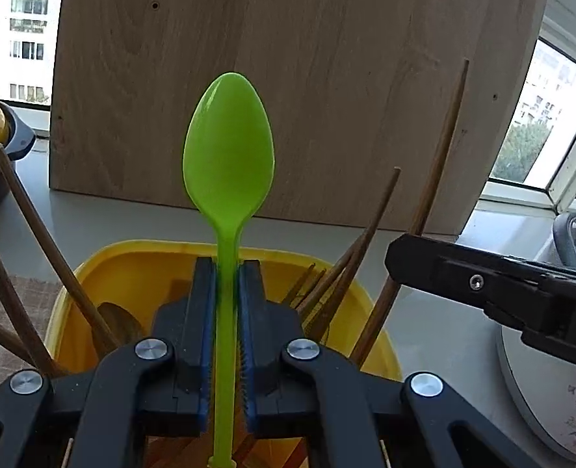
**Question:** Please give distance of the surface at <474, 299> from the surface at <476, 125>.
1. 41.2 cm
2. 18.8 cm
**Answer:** 1

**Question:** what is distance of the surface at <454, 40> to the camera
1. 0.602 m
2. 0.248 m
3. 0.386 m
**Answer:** 3

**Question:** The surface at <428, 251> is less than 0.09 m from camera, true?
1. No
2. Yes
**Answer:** 1

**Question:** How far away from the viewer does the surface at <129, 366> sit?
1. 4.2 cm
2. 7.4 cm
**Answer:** 2

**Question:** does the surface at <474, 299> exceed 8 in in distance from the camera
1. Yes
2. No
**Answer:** 2

